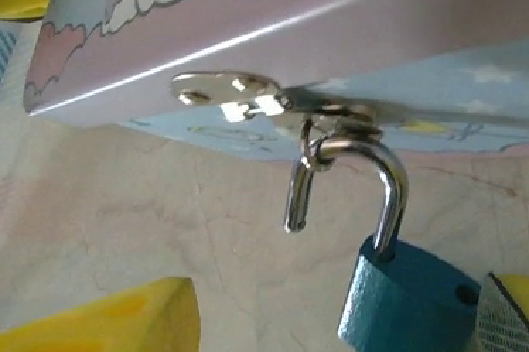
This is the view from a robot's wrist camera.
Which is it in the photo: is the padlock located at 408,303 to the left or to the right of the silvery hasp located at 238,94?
right
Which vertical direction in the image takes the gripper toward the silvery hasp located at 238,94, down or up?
up
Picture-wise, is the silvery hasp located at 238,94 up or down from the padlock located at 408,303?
up
